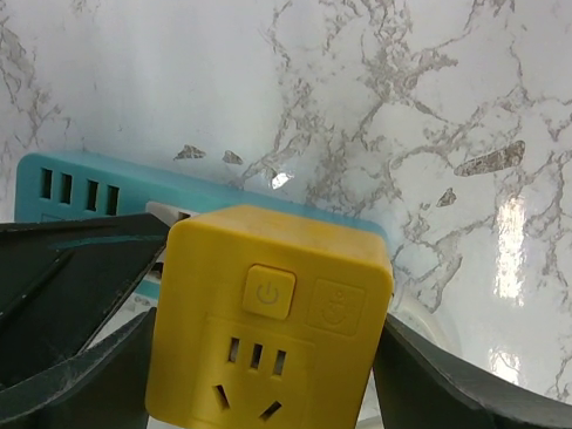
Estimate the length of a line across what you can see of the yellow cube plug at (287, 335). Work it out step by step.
Physical size ≈ 5.7 cm
Edges: (159, 302), (371, 357)
Apparent size = √((371 − 159)² + (357 − 302)²) = 219 px
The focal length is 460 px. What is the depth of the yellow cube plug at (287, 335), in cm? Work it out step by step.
Depth = focal length × physical size / apparent size = 460 × 5.7 / 219 = 12.0 cm
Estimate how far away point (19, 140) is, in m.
0.223
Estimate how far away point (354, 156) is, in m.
0.190
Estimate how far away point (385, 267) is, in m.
0.112
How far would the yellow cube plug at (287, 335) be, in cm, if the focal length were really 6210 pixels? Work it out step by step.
Depth = focal length × physical size / apparent size = 6210 × 5.7 / 219 = 161.6 cm
